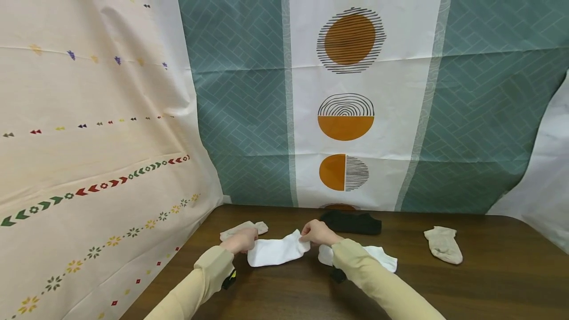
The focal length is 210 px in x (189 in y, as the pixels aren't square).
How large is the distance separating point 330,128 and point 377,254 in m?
0.39

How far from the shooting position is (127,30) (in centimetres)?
45.2

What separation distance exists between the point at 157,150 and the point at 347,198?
1.964 ft

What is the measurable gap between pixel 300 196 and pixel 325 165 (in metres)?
0.16

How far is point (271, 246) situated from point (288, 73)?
0.53 metres

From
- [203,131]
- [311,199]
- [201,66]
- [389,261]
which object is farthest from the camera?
[311,199]

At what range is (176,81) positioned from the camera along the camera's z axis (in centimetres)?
55.5

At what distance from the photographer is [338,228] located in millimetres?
631

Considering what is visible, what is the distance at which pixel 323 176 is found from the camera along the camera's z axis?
674mm

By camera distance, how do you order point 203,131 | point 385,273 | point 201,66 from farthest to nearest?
1. point 203,131
2. point 201,66
3. point 385,273

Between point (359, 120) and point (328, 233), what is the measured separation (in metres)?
0.34

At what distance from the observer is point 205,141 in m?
0.66

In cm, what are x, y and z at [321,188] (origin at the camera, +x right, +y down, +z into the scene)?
(11.3, 10.2, 69.6)

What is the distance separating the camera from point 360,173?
0.65m

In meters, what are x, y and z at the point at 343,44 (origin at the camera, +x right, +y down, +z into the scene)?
(0.137, -0.318, 0.517)

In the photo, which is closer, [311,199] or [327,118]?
[327,118]

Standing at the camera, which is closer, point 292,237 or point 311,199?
point 292,237

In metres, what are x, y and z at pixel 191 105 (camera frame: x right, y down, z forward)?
(-0.266, -0.170, 0.580)

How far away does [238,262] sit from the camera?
53.1cm

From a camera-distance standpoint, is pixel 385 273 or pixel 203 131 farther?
pixel 203 131

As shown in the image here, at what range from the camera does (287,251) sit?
21.55 inches

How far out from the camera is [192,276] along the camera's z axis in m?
0.37

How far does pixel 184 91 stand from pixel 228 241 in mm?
447
